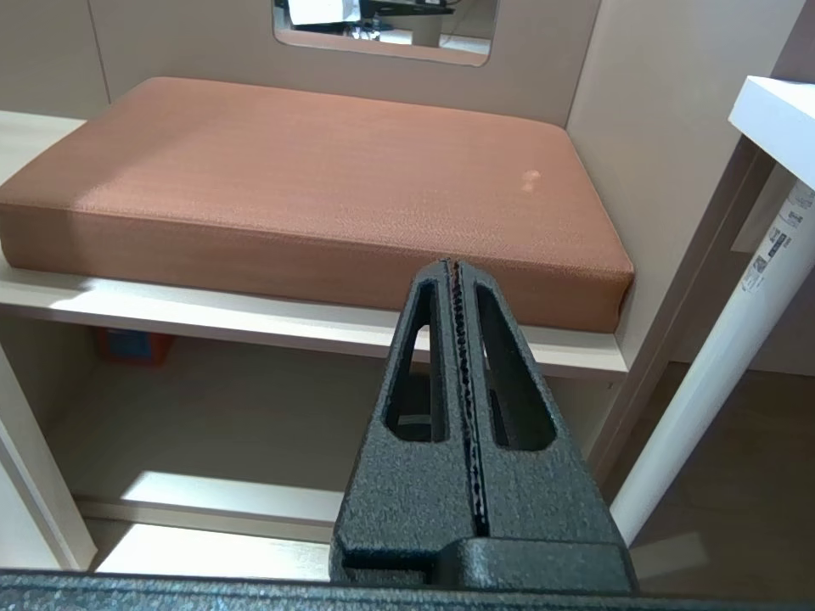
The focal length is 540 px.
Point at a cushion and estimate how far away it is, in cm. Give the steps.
Location: (310, 182)
Edge pixels: (26, 164), (614, 230)
Span in the image = √((614 - 26)² + (230 - 164)²) = 592 px
Real span ≈ 64.9 cm
Distance = focal length × real span / span in the image = 540 × 64.9 / 592 = 59.2 cm
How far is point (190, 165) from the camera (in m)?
0.613
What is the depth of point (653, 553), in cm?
83.3
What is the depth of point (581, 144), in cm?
78.4
